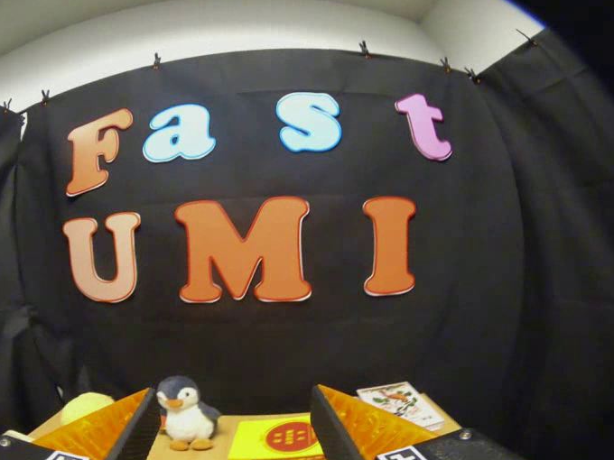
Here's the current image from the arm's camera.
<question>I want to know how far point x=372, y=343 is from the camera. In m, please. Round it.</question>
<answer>0.79 m, roughly.</answer>
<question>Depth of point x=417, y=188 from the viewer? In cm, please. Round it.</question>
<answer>Point x=417, y=188 sits about 87 cm away.</answer>
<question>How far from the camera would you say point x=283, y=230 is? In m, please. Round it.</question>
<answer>Roughly 0.81 m.</answer>
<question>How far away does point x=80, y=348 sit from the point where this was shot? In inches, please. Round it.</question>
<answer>Roughly 30 in.</answer>
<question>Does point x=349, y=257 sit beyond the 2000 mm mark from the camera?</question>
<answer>No</answer>
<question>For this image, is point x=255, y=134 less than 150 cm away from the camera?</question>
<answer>Yes</answer>
